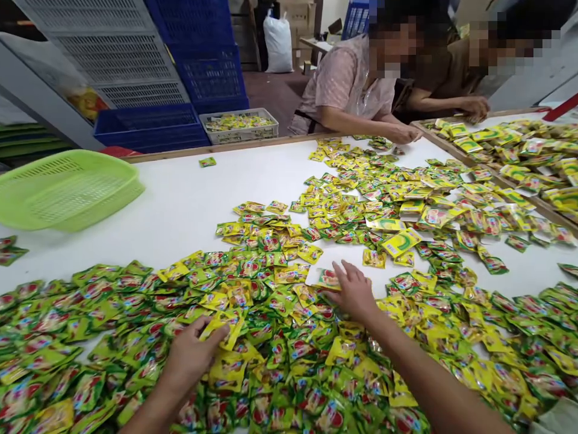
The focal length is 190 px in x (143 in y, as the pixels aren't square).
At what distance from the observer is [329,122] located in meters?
0.70

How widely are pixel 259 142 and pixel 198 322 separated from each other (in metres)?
0.80

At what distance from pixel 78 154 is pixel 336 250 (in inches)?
38.43

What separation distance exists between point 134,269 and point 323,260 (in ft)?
1.59

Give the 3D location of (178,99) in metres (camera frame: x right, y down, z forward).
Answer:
(-0.820, -1.171, 1.473)

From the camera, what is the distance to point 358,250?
52.3 centimetres

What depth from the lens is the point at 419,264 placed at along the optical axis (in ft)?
1.65

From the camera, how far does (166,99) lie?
1460 millimetres

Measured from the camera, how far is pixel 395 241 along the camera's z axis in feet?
1.65

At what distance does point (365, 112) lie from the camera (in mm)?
832

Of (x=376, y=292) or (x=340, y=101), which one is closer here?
(x=376, y=292)

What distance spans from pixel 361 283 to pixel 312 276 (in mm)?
122

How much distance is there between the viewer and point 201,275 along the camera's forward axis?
0.47 metres

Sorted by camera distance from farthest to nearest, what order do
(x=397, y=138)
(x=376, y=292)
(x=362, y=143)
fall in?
1. (x=362, y=143)
2. (x=397, y=138)
3. (x=376, y=292)

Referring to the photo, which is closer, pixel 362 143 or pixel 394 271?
pixel 394 271

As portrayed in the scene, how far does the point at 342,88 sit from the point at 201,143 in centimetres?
126.4

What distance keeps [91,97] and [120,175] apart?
1358 millimetres

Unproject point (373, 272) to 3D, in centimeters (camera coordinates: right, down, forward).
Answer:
(22.7, 19.4, 48.8)

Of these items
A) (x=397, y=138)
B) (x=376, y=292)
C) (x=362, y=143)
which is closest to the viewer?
(x=376, y=292)

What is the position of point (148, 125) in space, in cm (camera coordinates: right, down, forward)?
(-111.3, -97.1, 157.8)

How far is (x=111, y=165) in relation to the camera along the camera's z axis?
658 mm

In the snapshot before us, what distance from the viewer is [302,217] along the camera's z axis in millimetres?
597
